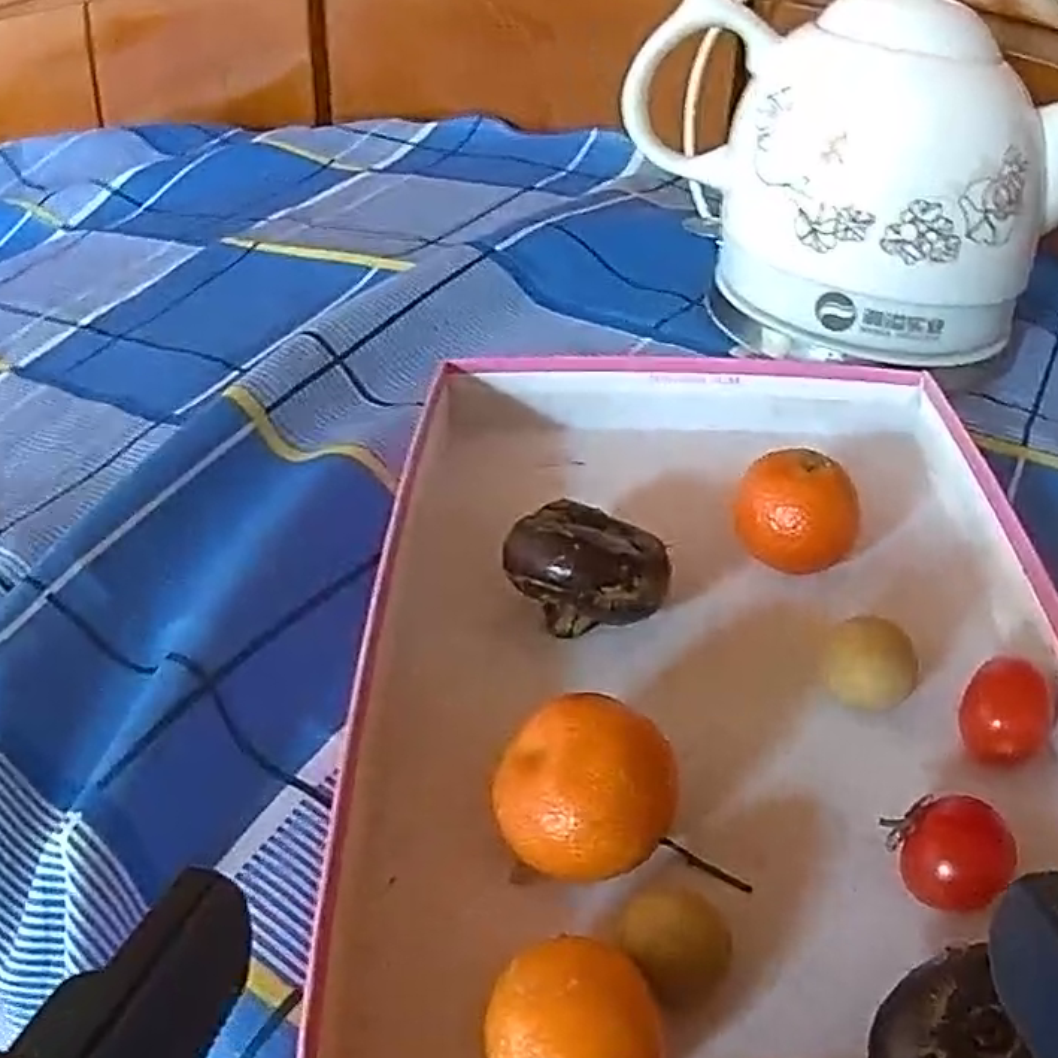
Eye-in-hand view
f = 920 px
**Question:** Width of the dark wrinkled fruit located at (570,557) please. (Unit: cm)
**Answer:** The physical width of the dark wrinkled fruit located at (570,557) comes out to 4.5 cm.

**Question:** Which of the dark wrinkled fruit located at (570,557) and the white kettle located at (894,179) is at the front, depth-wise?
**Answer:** Of the dark wrinkled fruit located at (570,557) and the white kettle located at (894,179), the camera is closer to the dark wrinkled fruit.

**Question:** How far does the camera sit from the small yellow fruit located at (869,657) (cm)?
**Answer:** Relative to the camera, the small yellow fruit located at (869,657) sits at a depth of 23.7 cm.

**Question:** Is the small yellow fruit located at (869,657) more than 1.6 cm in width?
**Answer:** yep

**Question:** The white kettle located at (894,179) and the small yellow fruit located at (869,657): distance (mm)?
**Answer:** Taking depth into account, the white kettle located at (894,179) and the small yellow fruit located at (869,657) are 209 mm apart.

